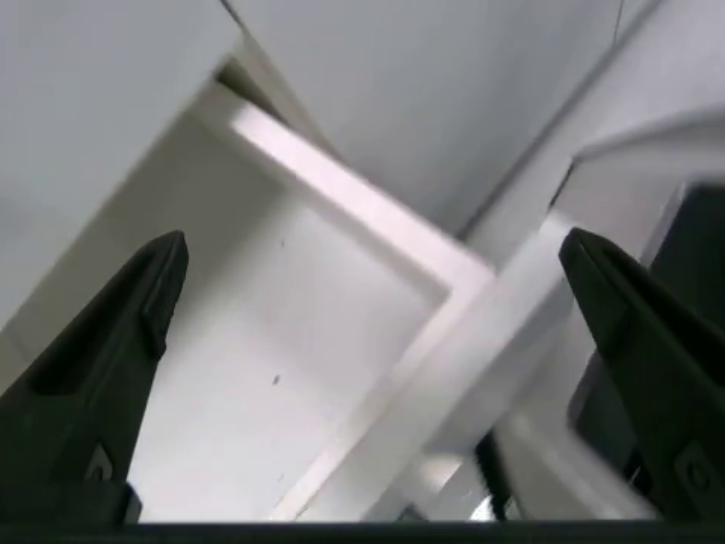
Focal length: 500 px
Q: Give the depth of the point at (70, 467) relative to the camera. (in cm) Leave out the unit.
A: 6.9
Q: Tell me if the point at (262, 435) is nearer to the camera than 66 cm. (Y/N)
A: Y
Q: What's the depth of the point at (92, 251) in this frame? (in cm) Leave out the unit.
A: 44.1
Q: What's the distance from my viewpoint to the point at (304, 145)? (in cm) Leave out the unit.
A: 25.6
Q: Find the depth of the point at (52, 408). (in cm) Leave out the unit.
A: 7.3
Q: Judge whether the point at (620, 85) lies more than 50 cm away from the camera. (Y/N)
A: Y
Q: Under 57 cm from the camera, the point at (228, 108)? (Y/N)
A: Y
